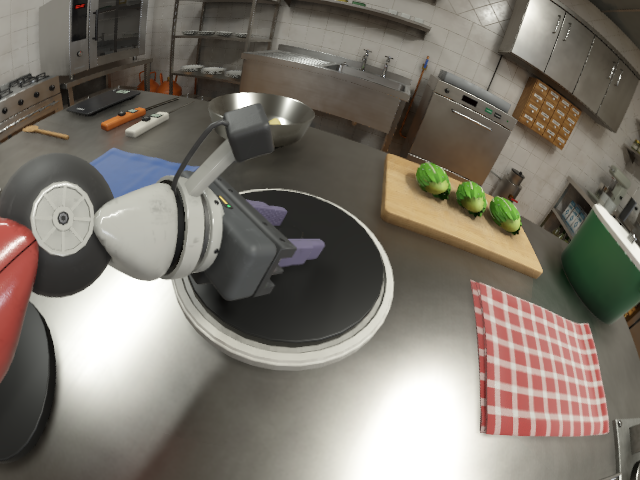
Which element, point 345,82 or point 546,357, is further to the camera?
point 345,82

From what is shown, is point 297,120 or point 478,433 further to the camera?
point 297,120

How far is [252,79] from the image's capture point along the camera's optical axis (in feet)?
5.526

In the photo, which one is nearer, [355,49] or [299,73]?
[299,73]

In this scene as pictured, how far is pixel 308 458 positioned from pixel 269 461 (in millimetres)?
32

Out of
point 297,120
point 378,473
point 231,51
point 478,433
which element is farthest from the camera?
point 231,51

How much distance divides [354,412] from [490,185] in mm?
2645

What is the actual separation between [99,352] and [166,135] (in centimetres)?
47.3

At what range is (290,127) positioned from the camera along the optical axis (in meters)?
0.472

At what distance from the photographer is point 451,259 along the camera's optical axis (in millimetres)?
401

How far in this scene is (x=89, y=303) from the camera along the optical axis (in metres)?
0.213

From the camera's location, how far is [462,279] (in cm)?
37.2

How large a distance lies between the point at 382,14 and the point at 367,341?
214.0 centimetres

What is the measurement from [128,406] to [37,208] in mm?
187

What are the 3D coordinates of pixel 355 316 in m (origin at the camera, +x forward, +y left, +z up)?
(0.258, -0.035, -0.075)

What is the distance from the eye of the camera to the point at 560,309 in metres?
0.375

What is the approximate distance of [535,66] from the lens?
1.220 meters

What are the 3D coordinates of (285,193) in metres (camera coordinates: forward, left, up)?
(0.380, 0.049, 0.066)

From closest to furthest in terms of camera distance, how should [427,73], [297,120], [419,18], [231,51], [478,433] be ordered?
[478,433] < [297,120] < [419,18] < [427,73] < [231,51]

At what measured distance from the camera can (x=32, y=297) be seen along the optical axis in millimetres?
185

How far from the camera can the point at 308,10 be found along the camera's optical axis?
1.726 m

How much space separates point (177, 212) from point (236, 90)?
2.780 m

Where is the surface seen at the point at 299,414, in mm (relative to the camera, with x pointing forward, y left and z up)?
(201, 18, -150)
